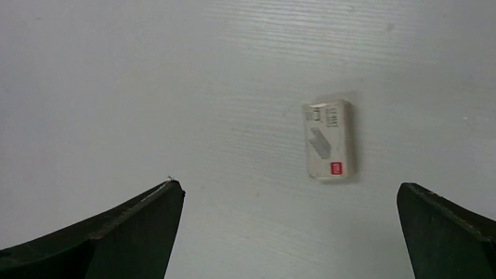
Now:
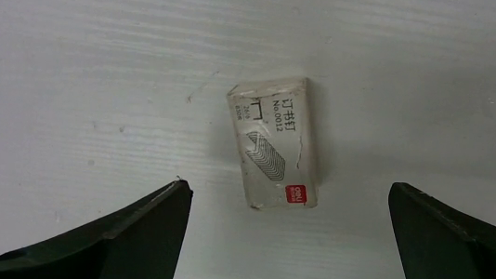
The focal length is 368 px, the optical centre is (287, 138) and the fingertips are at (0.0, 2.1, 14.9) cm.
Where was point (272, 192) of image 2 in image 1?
[322, 166]
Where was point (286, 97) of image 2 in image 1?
[332, 107]
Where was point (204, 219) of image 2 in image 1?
[283, 184]
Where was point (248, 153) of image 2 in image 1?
[310, 141]
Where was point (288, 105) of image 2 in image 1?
[333, 112]
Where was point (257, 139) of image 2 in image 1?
[316, 132]
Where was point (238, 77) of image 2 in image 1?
[310, 101]
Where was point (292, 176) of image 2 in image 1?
[334, 156]
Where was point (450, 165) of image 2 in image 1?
[446, 166]
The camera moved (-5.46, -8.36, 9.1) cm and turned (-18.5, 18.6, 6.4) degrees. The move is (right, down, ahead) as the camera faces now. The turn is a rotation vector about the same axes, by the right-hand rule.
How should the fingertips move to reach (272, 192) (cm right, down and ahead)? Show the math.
In image 1: (322, 166)
Lens distortion: small
Without the rotation = (322, 166) rotated by (18.5, -18.6, -6.4) degrees = (195, 46)
Shift in y = 46 − 192 = -146 px
Pixels from centre = 46 − 138 = -92 px
Depth = (focal length × move down − pixels from centre × move ahead) / shift = (368 × (-8.36) − (-92) × 9.1) / (-146) = (-3076.48 − (-837.2)) / (-146) = -2239.28 / (-146) = 15.3 cm
Right of the camera = (x − centre x) × depth / focal length = (272 − 287) × 15.3 / 368 = -0.6 cm
Down from the camera = (y − centre y) × depth / focal length = (192 − 138) × 15.3 / 368 = 2.2 cm
Offset = (right, down, depth) − fingertips = (-0.6, 2.2, 15.3) − (0.0, 2.1, 14.9) = (-0.6, 0.1, 0.4) cm
Would the fingertips close on that exact spot? yes
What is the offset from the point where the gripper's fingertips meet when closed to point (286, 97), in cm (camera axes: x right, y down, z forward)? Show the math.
In image 1: (332, 107)
Lens distortion: small
Without the rotation = (332, 107) rotated by (18.5, -18.6, -6.4) degrees = (198, -21)
Shift in y = -21 − 97 = -118 px
Pixels from centre = -21 − 138 = -159 px
Depth = (focal length × move down − pixels from centre × move ahead) / shift = (368 × (-8.36) − (-159) × 9.1) / (-118) = (-3076.48 − (-1446.9)) / (-118) = -1629.58 / (-118) = 13.8 cm
Right of the camera = (x − centre x) × depth / focal length = (286 − 287) × 13.8 / 368 = 0.0 cm
Down from the camera = (y − centre y) × depth / focal length = (97 − 138) × 13.8 / 368 = -1.5 cm
Offset = (right, down, depth) − fingertips = (0.0, -1.5, 13.8) − (0.0, 2.1, 14.9) = (0.0, -3.6, -1.1) cm
Would the fingertips close on that exact spot? no
